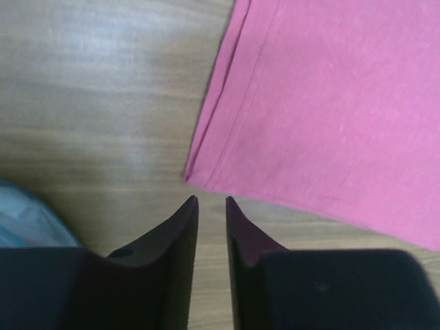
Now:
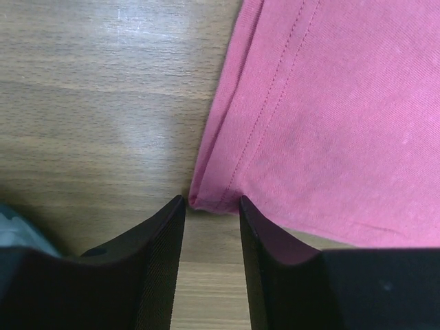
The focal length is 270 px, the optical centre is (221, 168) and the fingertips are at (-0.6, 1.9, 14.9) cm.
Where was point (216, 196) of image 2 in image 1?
[205, 176]
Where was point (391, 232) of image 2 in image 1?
[337, 200]
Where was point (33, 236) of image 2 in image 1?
[51, 216]
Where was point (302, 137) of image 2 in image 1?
[270, 127]
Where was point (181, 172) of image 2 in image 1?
[177, 157]
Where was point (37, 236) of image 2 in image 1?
[54, 217]
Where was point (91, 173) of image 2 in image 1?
[102, 161]
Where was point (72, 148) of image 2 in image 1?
[87, 139]
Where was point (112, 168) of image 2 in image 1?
[120, 155]
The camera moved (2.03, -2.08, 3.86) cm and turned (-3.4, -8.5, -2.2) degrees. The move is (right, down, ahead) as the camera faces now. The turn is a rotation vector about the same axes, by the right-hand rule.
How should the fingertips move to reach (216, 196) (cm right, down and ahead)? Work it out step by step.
Match in image 1: (205, 176)
Lens distortion: small
Corrected for the turn = (205, 176) rotated by (3.4, 8.5, 2.2) degrees = (245, 160)
Shift in y = 160 - 196 = -36 px
Pixels from centre = 160 - 168 = -8 px
Depth = (focal length * move down - pixels from centre * move ahead) / shift = (270 * (-2.08) - (-8) * 3.86) / (-36) = (-561.6 - (-30.88)) / (-36) = -530.72 / (-36) = 14.7 cm
Right of the camera = (x - centre x) * depth / focal length = (216 - 221) * 14.7 / 270 = -0.3 cm
Down from the camera = (y - centre y) * depth / focal length = (196 - 168) * 14.7 / 270 = 1.5 cm
Offset = (right, down, depth) - fingertips = (-0.3, 1.5, 14.7) - (-0.6, 1.9, 14.9) = (0.3, -0.4, -0.2) cm
Would the fingertips close on that exact spot? yes
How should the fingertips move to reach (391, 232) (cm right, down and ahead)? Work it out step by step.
Match in image 1: (337, 200)
Lens distortion: small
Corrected for the turn = (337, 200) rotated by (3.4, 8.5, 2.2) degrees = (386, 191)
Shift in y = 191 - 232 = -41 px
Pixels from centre = 191 - 168 = 23 px
Depth = (focal length * move down - pixels from centre * move ahead) / shift = (270 * (-2.08) - 23 * 3.86) / (-41) = (-561.6 - 88.78) / (-41) = -650.38 / (-41) = 15.9 cm
Right of the camera = (x - centre x) * depth / focal length = (391 - 221) * 15.9 / 270 = 10.0 cm
Down from the camera = (y - centre y) * depth / focal length = (232 - 168) * 15.9 / 270 = 3.8 cm
Offset = (right, down, depth) - fingertips = (10.0, 3.8, 15.9) - (-0.6, 1.9, 14.9) = (10.6, 1.9, 1.0) cm
Would the fingertips close on that exact spot? no
